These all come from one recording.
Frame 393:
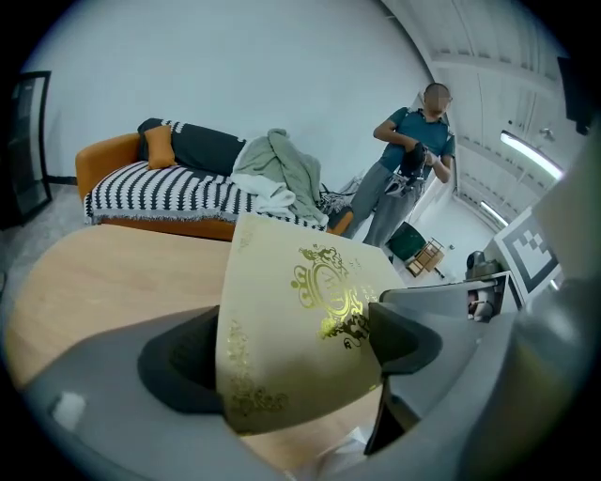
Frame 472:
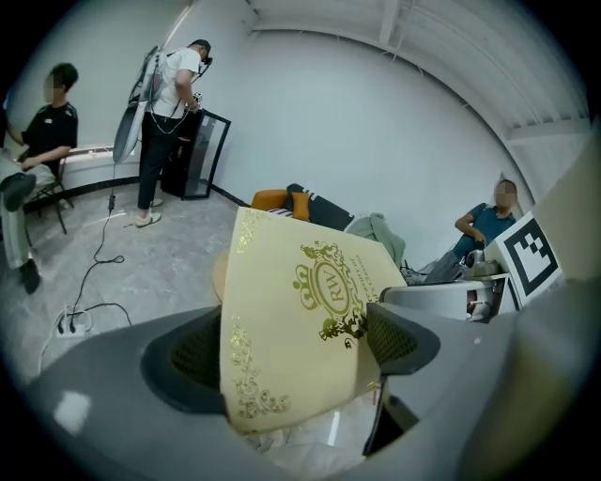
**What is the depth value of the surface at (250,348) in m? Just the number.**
0.07

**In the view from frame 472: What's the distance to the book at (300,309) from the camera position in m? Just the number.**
0.10

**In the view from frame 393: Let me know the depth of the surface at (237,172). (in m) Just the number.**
0.89

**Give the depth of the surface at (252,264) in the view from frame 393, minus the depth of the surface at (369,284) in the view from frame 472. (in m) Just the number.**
-0.06

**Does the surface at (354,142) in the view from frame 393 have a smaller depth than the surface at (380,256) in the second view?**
no

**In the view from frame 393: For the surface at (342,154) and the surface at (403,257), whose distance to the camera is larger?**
surface at (403,257)

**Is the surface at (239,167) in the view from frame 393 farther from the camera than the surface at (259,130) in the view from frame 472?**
no

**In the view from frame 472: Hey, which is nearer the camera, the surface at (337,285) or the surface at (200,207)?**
surface at (337,285)

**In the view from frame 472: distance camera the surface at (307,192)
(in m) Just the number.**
1.59

